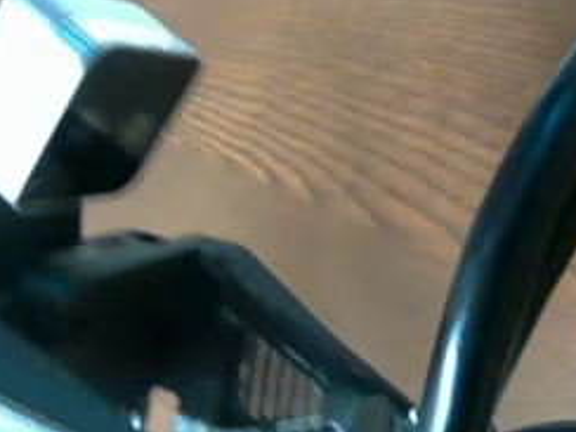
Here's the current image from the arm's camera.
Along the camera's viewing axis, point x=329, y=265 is 18.7 inches out.
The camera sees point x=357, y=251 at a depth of 17.9 inches.
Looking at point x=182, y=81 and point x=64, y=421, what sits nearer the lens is point x=64, y=421.
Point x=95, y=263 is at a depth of 8.0 inches.
